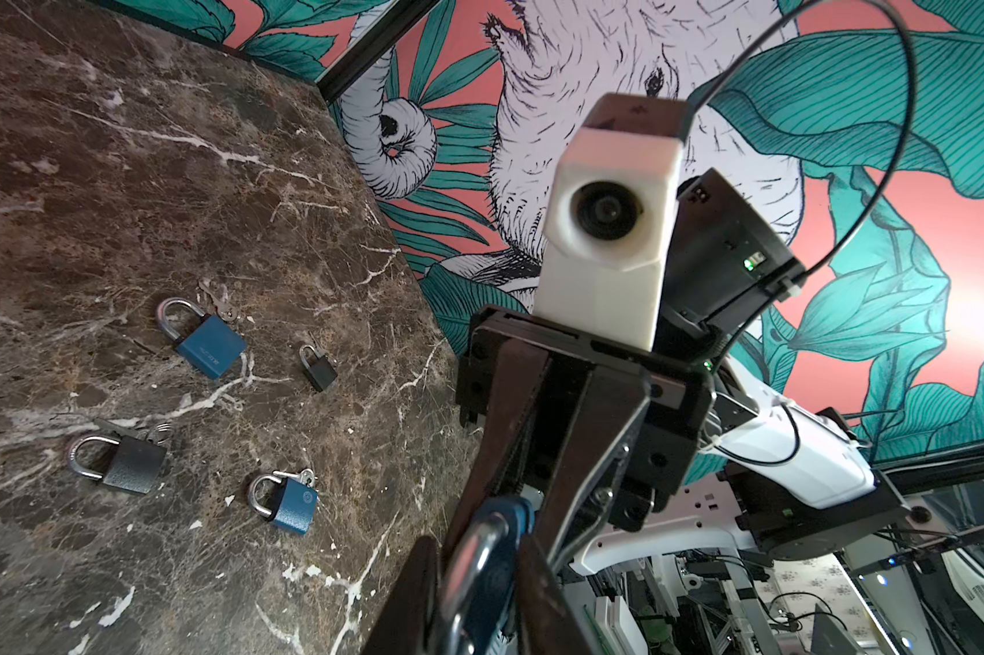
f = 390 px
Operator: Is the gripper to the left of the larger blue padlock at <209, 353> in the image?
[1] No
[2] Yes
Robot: 1
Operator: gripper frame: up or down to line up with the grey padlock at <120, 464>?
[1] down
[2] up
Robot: 1
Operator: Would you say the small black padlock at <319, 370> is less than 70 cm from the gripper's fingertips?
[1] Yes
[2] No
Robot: 1
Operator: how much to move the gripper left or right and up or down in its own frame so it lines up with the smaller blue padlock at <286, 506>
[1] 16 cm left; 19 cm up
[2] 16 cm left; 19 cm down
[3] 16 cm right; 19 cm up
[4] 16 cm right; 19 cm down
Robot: 2
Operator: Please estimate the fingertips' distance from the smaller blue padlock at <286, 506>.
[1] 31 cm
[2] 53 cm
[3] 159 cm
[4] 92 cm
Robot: 1
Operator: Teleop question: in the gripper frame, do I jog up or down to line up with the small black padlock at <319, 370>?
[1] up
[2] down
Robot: 2
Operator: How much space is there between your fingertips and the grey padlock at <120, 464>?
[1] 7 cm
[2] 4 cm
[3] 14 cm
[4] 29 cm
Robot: 4
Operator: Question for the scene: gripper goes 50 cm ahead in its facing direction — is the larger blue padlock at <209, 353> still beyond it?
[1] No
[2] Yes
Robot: 1
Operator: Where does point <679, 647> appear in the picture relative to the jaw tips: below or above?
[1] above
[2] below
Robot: 2
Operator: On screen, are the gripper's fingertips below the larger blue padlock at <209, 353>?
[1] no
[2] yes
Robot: 2
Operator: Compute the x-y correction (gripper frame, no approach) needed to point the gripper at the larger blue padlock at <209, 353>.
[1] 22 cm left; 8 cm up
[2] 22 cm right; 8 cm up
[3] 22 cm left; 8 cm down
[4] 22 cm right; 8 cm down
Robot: 3
